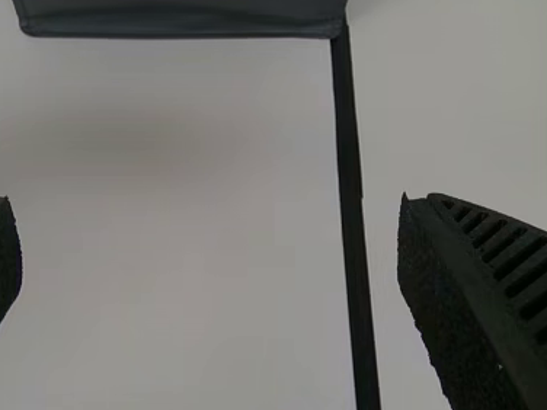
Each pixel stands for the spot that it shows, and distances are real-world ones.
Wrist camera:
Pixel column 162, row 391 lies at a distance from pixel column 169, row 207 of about 14.0 centimeters.
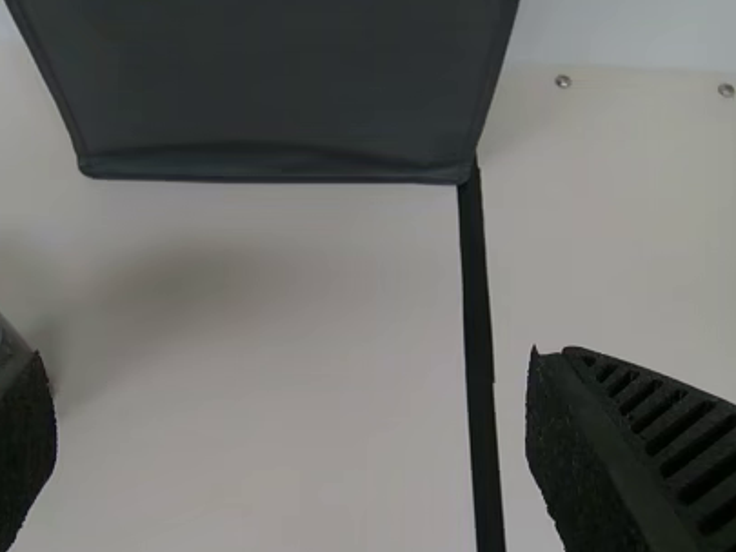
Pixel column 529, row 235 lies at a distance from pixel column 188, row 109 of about 26.0 centimeters.
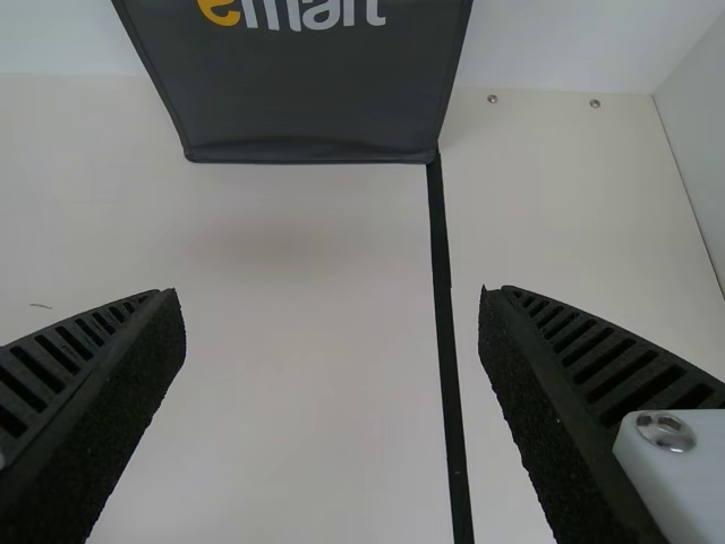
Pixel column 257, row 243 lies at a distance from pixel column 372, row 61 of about 21.7 centimeters.
